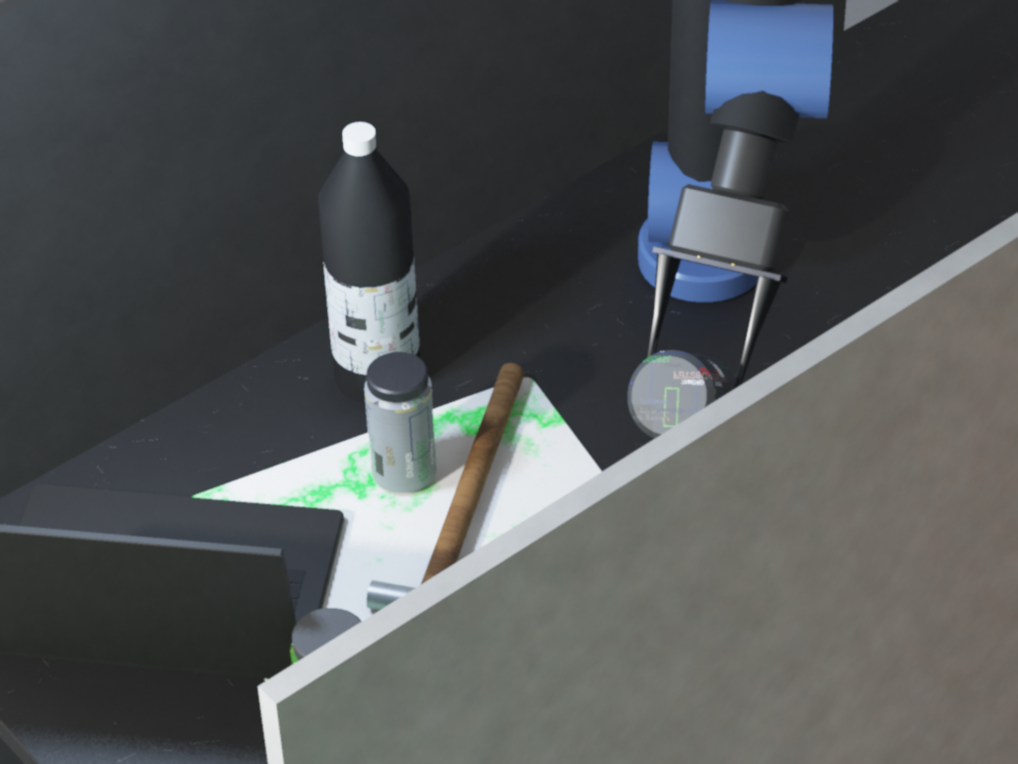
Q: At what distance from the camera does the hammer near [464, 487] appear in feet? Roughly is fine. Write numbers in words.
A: eight feet
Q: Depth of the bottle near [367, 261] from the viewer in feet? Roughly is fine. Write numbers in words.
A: eight feet
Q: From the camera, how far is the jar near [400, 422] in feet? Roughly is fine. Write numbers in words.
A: eight feet
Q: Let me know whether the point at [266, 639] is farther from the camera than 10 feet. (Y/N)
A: N
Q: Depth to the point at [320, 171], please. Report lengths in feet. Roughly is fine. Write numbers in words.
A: ten feet
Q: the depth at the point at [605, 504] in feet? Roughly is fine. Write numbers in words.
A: six feet
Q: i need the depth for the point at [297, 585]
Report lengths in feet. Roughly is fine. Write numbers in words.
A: eight feet
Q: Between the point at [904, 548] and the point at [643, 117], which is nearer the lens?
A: the point at [904, 548]
